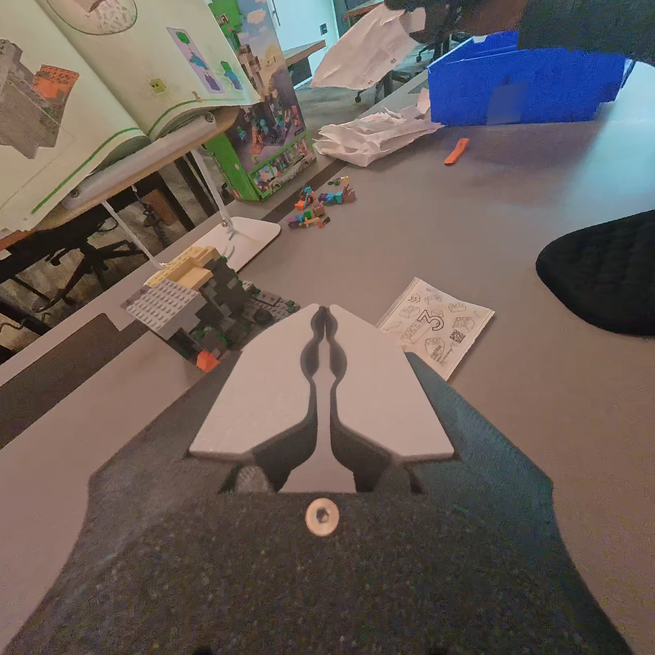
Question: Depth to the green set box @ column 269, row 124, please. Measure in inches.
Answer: 20.9

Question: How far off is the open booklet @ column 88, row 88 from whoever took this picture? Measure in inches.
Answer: 11.1

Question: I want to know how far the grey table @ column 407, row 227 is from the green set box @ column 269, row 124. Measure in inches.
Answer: 14.4

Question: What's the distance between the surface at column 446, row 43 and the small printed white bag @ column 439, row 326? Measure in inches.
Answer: 166.8

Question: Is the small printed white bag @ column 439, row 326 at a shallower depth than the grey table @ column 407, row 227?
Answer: Yep

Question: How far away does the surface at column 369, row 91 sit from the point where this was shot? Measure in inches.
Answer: 132.6

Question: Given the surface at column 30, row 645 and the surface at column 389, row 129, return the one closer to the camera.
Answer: surface at column 30, row 645

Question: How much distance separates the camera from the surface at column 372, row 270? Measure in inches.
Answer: 13.8

